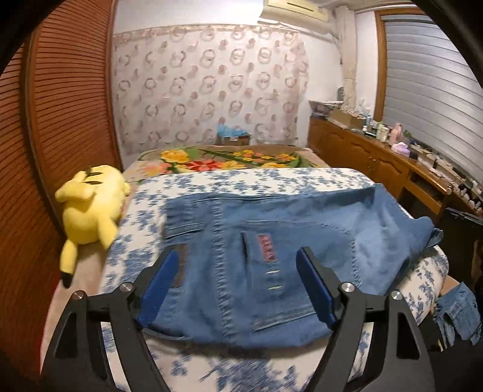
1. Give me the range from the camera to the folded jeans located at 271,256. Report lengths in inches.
8.1 inches
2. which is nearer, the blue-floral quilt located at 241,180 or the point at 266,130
the blue-floral quilt located at 241,180
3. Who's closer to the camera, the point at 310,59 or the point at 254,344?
the point at 254,344
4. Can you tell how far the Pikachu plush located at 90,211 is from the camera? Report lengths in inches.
16.3 inches
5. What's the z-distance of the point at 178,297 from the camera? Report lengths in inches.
6.5 inches
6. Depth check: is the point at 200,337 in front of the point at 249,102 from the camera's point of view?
yes
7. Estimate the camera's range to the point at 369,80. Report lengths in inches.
50.9 inches
